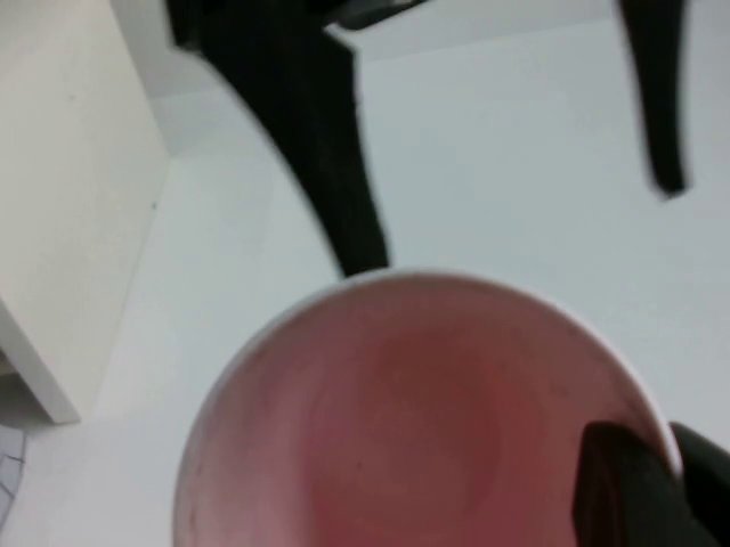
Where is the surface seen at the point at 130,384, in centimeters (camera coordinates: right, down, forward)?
(-27.0, 12.4, 83.2)

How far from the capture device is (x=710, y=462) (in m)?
0.097

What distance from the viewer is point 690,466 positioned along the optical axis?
0.097 metres

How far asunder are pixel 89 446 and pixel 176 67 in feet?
2.093

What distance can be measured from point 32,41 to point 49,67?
3.6cm

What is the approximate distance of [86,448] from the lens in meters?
0.783

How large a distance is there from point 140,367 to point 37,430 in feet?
0.434

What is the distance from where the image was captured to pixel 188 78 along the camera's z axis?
114.3 centimetres

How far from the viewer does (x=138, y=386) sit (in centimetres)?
82.8

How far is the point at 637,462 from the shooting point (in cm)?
9.7

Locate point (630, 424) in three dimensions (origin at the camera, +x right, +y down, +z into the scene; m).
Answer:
(0.045, 0.024, 0.114)

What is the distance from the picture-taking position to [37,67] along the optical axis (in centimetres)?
78.2

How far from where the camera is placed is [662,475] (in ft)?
0.306

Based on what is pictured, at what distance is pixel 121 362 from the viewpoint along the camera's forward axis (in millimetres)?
856

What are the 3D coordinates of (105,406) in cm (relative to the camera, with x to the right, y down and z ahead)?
(-29.5, 14.8, 81.8)
